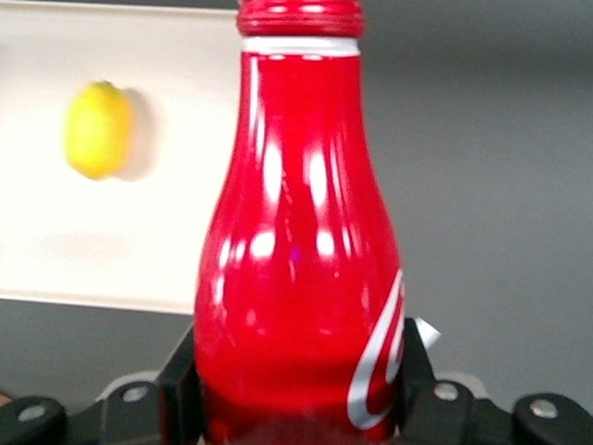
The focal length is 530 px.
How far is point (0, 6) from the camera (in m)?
0.469
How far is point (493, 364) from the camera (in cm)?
46.6
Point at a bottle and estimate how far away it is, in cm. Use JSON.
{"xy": [299, 323], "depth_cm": 11.3}
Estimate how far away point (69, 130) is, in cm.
41.3
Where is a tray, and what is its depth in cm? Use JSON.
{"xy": [24, 229], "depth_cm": 47.7}
